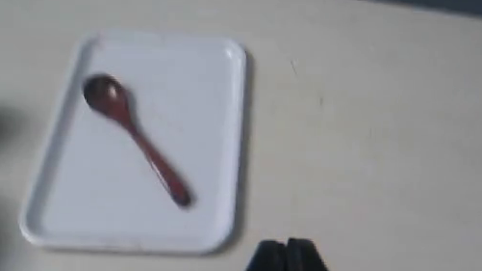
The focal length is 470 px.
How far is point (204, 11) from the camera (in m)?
0.62
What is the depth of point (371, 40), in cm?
61.0
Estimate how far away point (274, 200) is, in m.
0.48
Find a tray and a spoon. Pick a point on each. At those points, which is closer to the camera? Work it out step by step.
Tray: at (96, 198), depth ≈ 46.6 cm
Spoon: at (105, 94), depth ≈ 52.5 cm
Compare the depths: 46.6 < 52.5
Closer: tray
